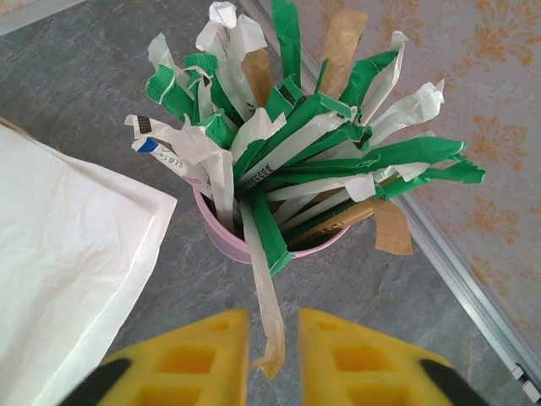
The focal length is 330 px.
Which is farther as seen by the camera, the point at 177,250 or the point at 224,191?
the point at 177,250

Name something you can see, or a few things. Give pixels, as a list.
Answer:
- white straw wrapper (268,313)

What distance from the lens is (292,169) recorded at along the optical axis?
0.20 m

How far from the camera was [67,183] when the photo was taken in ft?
0.88

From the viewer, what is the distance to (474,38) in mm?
257

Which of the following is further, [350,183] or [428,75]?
[428,75]

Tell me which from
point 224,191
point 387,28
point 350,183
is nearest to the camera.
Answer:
point 350,183

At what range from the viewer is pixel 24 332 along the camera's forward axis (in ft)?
0.85

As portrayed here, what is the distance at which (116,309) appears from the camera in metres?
0.24

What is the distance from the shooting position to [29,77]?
34.0 cm

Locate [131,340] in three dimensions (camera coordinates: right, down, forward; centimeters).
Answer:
(-13.2, 12.9, 30.3)

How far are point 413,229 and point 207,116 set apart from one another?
12.25 inches

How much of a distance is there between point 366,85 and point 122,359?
158 millimetres

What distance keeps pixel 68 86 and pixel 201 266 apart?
0.23 meters

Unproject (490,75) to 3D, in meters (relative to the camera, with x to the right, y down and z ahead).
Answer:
(0.174, -0.100, 0.263)

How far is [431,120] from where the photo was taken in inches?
13.37

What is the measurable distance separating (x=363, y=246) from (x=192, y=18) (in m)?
0.33

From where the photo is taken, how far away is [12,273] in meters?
0.27
